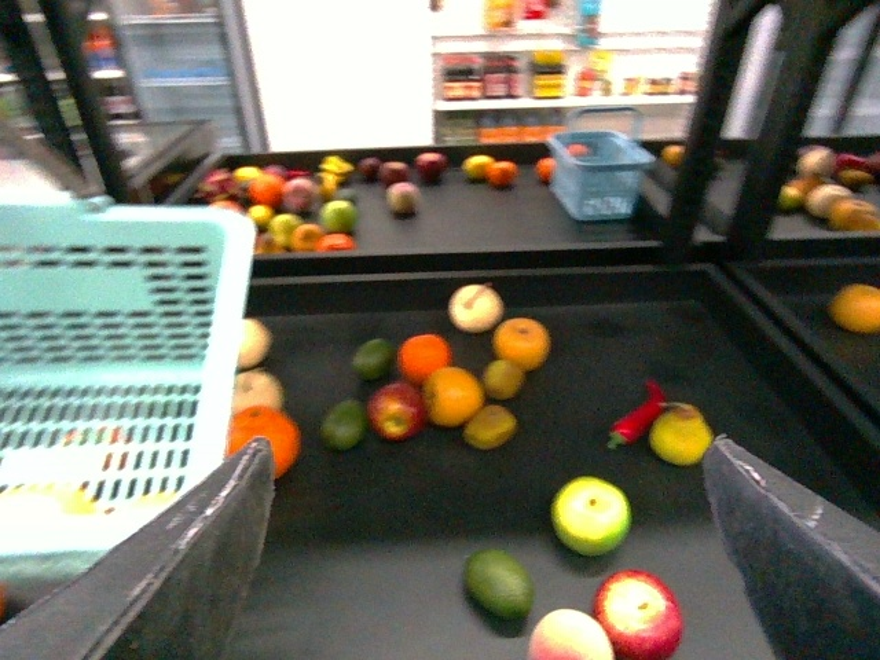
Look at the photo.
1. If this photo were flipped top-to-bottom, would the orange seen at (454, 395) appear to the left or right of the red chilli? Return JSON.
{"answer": "left"}
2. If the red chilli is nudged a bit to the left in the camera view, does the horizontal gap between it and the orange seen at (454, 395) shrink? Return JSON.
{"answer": "yes"}
